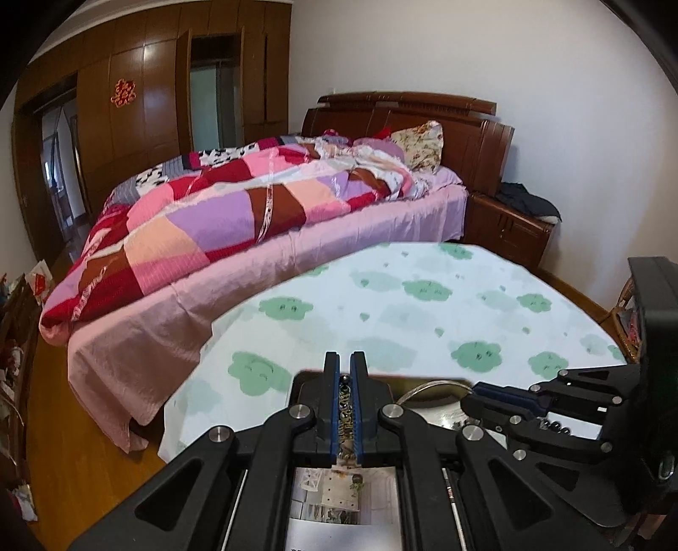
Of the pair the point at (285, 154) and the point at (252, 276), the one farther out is the point at (285, 154).
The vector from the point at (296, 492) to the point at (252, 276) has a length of 61.3 cm.
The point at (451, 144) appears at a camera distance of 135.7 cm.
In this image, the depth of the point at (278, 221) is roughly 77.1 cm.
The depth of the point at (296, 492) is 14.9 cm.
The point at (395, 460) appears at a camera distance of 6.5 cm.
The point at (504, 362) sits 25.2 cm from the camera.
